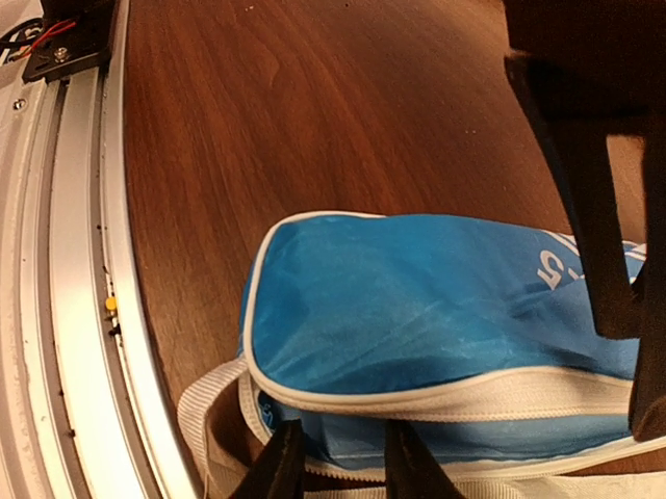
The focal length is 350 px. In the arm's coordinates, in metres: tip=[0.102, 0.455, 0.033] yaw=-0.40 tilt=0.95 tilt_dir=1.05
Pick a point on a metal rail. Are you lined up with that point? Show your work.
Metal rail: pixel (73, 312)
Where the gripper would land if lowered straight down: (343, 436)
Error right in the picture ~ -0.105 m
Error up in the picture ~ 0.035 m
Picture right, in the arm's axes = (cos(yaw), sin(yaw)) = (cos(-0.40), sin(-0.40)) = (0.921, -0.389)
Picture up, in the arm's axes = (-sin(yaw), cos(yaw)) = (0.389, 0.921)
Move = error right * picture right + error up * picture up = -0.105 * (0.921, -0.389) + 0.035 * (0.389, 0.921) = (-0.083, 0.073) m
Goal = tip + move = (0.102, 0.455) + (-0.083, 0.073) = (0.019, 0.528) m
Length of the move = sqrt((-0.083)**2 + 0.073**2) = 0.111 m
Lined up (within 0.02 m)? 0.111 >= 0.02, so no
